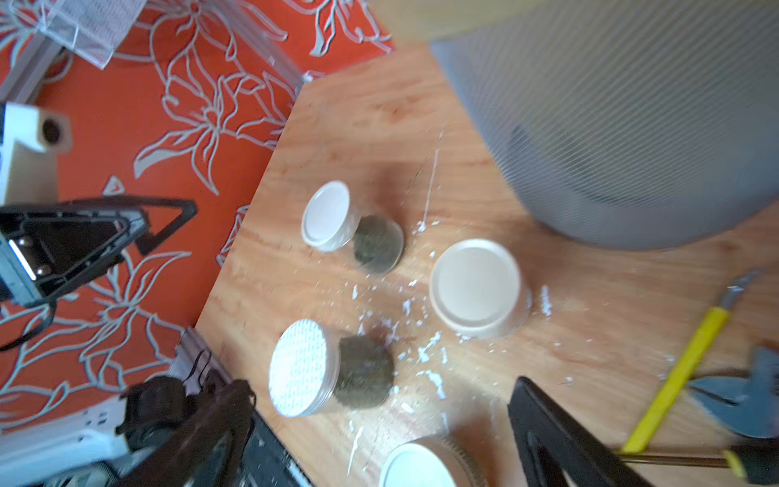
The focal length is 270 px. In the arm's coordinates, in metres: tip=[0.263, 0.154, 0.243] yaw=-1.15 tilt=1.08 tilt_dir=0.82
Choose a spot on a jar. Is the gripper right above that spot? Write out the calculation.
Jar: pixel (342, 225)
Going straight down, the gripper lands at: (522, 394)
Gap right in the image ≈ -0.133 m
Gap up in the image ≈ 0.157 m
Image right, in the arm's axes = (cos(yaw), sin(yaw)) = (cos(-1.15), sin(-1.15)) = (0.408, -0.913)
Image up, in the arm's axes = (-sin(yaw), cos(yaw)) = (0.913, 0.408)
Move = gap right × image right + gap up × image up = -0.133 × (0.408, -0.913) + 0.157 × (0.913, 0.408) = (0.089, 0.185) m
New position = tip + move = (0.263, 0.154) + (0.089, 0.185) = (0.352, 0.339) m
Length of the move = √(0.089² + 0.185²) = 0.205 m
Lined up (within 0.02 m)? 0.205 ≥ 0.02, so no
